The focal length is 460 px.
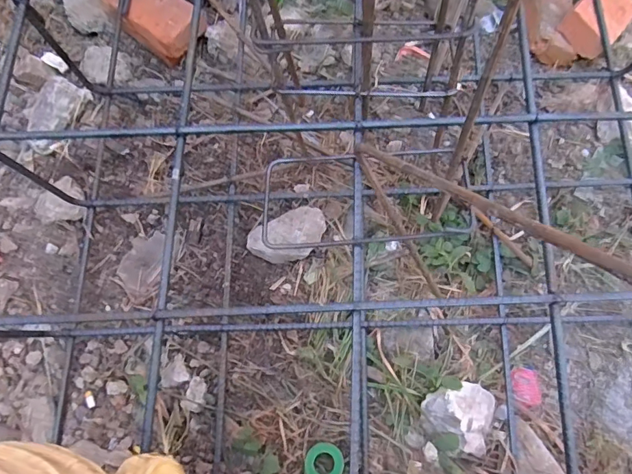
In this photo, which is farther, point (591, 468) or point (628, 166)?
point (628, 166)

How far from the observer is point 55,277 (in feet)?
2.16

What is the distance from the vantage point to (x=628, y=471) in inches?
20.19

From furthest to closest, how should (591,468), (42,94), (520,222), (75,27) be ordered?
(75,27)
(42,94)
(591,468)
(520,222)

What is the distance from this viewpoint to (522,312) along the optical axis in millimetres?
579

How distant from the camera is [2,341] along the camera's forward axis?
0.61 m

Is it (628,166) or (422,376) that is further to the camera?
(628,166)

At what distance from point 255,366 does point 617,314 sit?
1.547ft

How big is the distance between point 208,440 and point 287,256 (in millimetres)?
246

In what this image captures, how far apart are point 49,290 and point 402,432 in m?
0.50

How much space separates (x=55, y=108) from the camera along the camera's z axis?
2.485ft

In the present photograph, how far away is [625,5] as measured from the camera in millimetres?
733

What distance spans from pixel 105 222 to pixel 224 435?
34.2 cm

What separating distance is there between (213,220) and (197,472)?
1.069ft

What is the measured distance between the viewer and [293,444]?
0.56 meters

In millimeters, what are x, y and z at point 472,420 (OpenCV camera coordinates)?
(185, 217, 529)

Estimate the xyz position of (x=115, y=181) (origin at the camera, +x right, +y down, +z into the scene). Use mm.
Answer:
(-299, -83, 719)

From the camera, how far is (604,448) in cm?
51.7

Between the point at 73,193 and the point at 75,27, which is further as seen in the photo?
the point at 75,27

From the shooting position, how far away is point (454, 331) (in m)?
0.59

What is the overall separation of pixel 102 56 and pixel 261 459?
702 mm

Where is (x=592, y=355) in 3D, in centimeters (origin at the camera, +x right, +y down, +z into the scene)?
(34.9, 15.0, 55.3)

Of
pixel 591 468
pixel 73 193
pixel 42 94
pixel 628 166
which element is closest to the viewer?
pixel 591 468
